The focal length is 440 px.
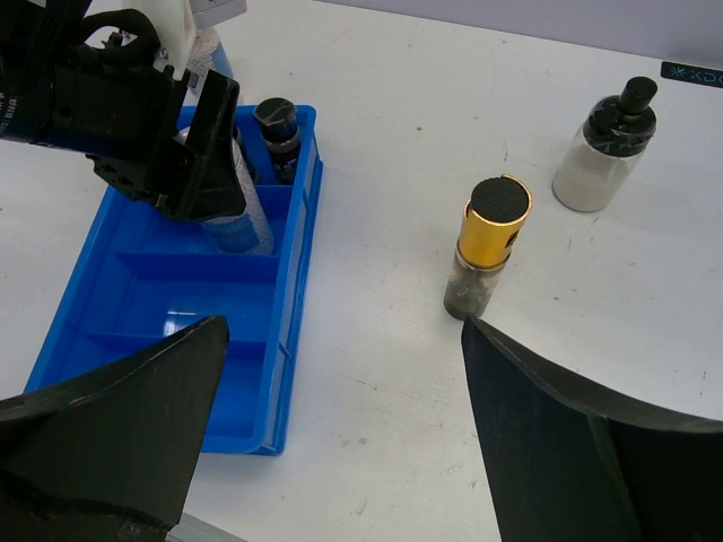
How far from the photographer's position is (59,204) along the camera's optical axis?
53.8 centimetres

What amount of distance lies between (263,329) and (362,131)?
0.930 ft

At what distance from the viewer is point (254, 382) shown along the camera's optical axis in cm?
41.5

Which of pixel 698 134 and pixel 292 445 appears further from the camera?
pixel 698 134

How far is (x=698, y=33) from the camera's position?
1.824ft

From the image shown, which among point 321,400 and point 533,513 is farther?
point 321,400

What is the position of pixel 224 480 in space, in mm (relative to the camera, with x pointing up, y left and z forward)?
(-178, 121, 385)

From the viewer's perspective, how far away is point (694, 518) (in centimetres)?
5.1

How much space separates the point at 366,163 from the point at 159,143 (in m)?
0.298

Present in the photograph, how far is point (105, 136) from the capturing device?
254mm

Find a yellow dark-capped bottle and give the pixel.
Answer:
(491, 243)

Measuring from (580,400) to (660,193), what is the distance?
0.519 metres

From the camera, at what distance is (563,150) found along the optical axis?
526mm

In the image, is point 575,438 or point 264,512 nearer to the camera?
point 575,438

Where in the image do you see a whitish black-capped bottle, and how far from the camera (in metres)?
(599, 141), 0.411 metres

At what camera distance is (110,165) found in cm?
29.1

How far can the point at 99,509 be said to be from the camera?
8.0 centimetres

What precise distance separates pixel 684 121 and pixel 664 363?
0.322 m

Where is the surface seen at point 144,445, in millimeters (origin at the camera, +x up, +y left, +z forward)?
(-36, 47, 95)
